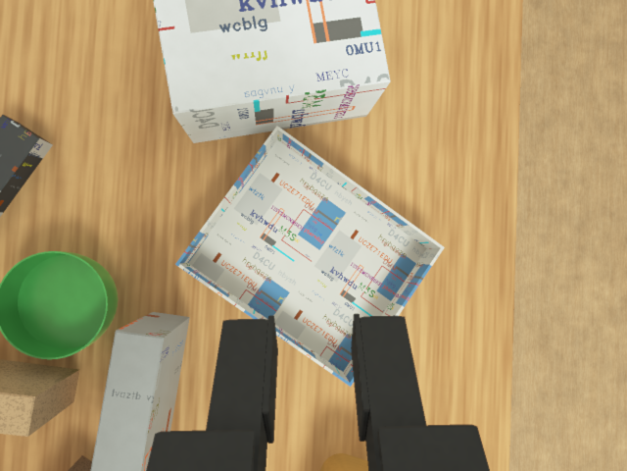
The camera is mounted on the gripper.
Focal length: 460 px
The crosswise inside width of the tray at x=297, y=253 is 10.8cm.
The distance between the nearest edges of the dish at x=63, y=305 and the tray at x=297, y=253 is 4.6cm.
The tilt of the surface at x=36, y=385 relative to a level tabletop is 90 deg.
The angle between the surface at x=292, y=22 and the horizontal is 0 deg.
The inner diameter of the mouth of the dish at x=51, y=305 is 6.5cm.
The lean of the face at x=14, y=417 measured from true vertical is 90 deg.
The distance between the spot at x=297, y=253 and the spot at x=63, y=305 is 16.2cm.
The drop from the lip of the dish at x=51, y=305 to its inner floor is 2.1cm.
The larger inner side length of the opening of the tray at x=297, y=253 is 13.5cm.
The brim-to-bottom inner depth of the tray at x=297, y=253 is 2.8cm.
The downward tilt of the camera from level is 84 deg.
